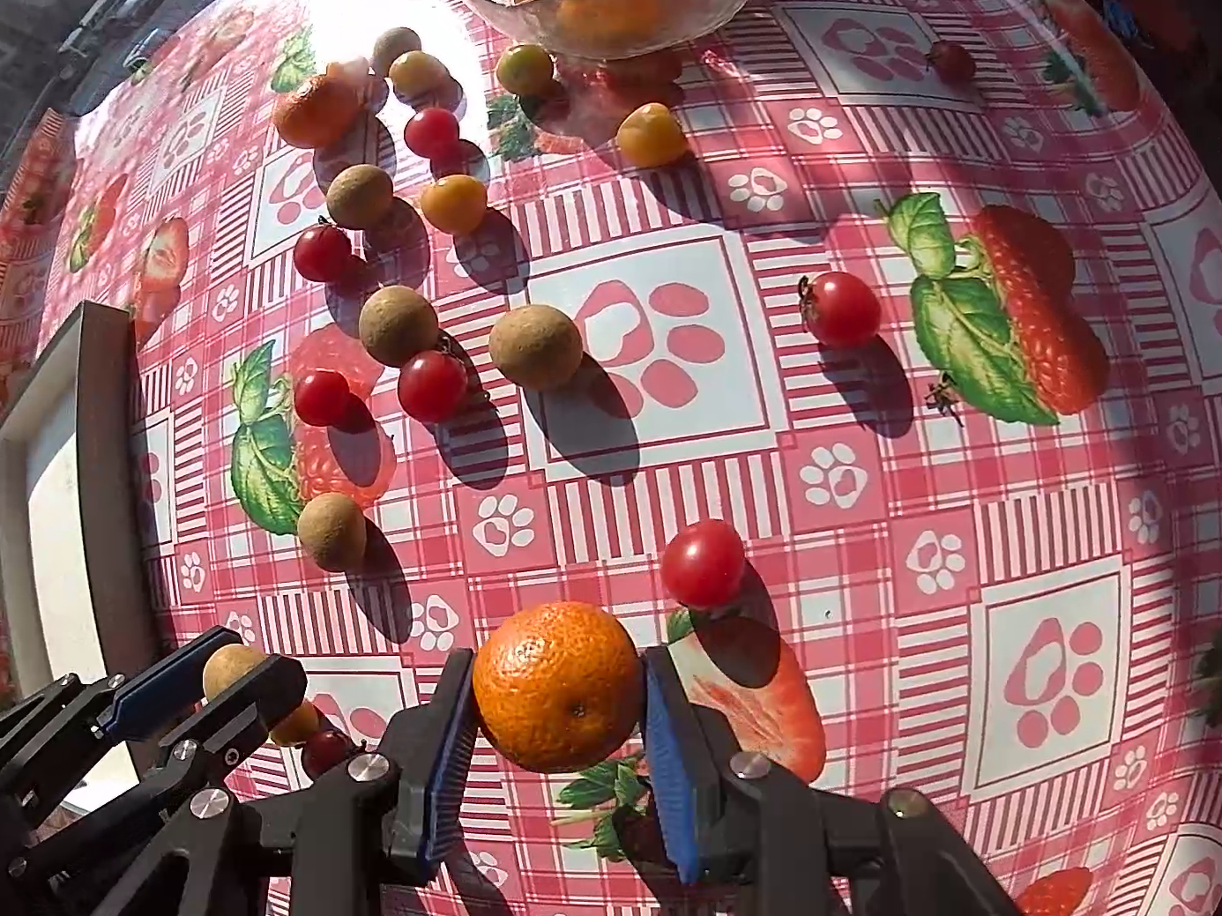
With the gripper opened to 6.3 cm, will the mandarin at pixel (560, 687) fit between the fingers? (yes/no)
yes
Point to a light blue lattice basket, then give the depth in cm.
no light blue lattice basket in this image
